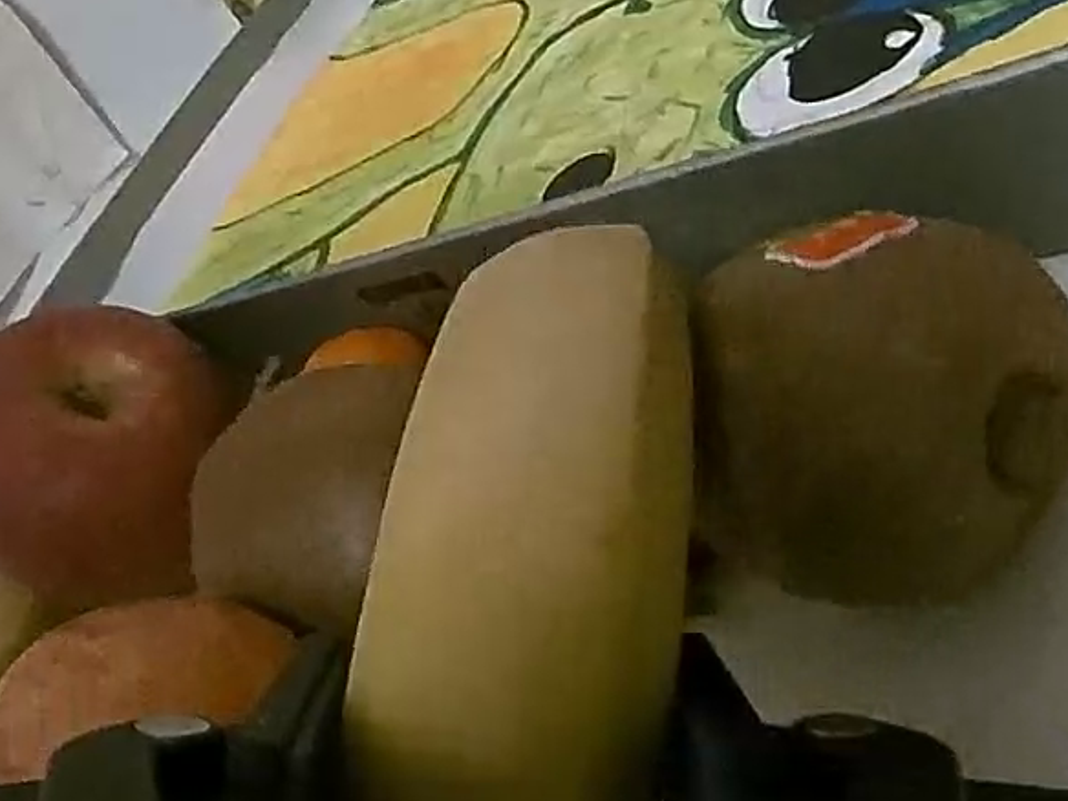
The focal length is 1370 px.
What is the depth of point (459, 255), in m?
0.255
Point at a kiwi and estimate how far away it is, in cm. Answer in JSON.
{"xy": [900, 381], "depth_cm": 16.0}
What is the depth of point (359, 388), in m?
0.227
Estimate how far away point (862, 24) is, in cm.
28.1
